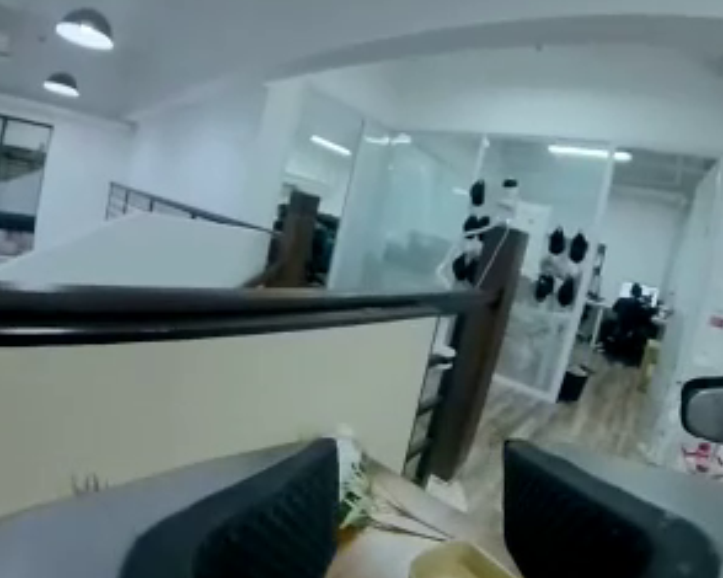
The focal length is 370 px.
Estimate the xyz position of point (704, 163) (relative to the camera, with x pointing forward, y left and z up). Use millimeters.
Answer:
(2484, -3186, 1151)

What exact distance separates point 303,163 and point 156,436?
3543 mm

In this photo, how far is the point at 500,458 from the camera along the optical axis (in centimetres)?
197.9

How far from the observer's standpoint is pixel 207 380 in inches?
19.01

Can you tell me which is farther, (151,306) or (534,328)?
(534,328)

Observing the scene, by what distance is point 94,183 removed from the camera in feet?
15.545

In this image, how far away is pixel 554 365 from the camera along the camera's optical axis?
293.0 centimetres

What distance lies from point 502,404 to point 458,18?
267.6 cm

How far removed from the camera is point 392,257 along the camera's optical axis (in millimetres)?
4000

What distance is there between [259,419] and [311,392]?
0.102 m

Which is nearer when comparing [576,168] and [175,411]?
[175,411]

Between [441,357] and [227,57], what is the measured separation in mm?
3078

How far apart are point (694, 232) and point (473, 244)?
210.5cm

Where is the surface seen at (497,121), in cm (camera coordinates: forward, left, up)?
(314.8, -127.0, 159.4)

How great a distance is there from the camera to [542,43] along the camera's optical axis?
1.308 metres

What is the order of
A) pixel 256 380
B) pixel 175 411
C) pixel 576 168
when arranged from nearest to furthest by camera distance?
pixel 175 411, pixel 256 380, pixel 576 168

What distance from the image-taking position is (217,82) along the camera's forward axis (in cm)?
300.2

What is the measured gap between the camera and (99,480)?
1.285 ft

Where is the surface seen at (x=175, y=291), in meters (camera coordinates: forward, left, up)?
(0.509, 0.262, -0.006)

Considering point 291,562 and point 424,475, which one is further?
point 424,475

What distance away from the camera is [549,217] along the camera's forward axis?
3001 mm

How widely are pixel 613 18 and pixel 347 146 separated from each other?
10.401 feet

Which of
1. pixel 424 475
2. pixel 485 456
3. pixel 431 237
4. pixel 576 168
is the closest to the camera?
pixel 424 475
